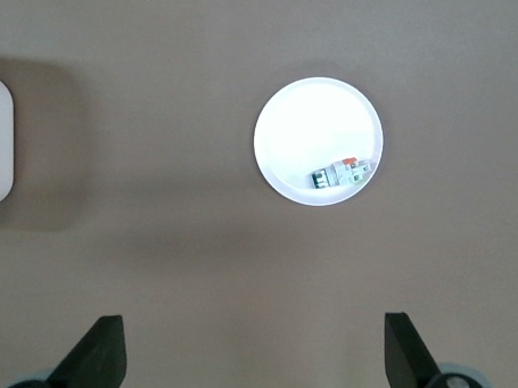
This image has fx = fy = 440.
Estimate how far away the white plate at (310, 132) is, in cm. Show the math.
Real span ≈ 18.7 cm
Edge pixels: (253, 142), (383, 142)
Span in the image = 383 − 253 = 130 px
Depth = focal length × real span / span in the image = 440 × 18.7 / 130 = 63.3 cm
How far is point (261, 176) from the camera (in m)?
0.660
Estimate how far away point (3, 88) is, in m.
0.631
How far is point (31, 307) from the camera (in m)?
0.701
